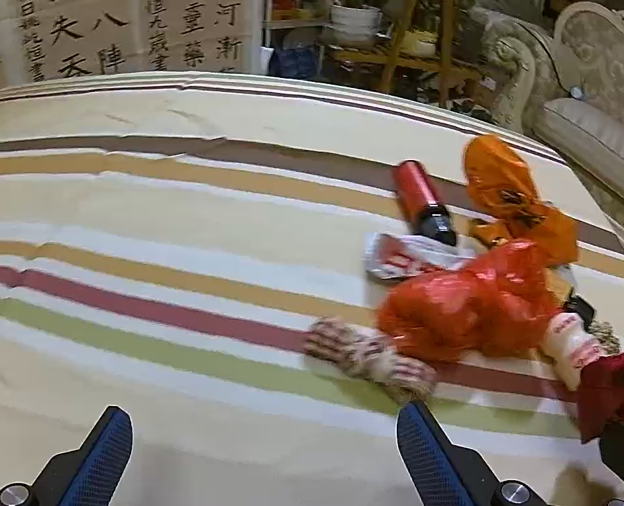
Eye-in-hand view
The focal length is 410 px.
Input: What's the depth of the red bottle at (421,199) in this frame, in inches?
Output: Approximately 9.2 in
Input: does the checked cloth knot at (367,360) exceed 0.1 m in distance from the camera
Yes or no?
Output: Yes
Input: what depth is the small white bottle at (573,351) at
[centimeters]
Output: Approximately 15.6 cm
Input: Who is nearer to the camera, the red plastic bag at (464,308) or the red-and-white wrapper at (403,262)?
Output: The red plastic bag
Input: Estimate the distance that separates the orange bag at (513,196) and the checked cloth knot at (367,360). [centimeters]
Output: Approximately 14.1 cm
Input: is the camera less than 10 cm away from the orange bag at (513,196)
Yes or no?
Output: No
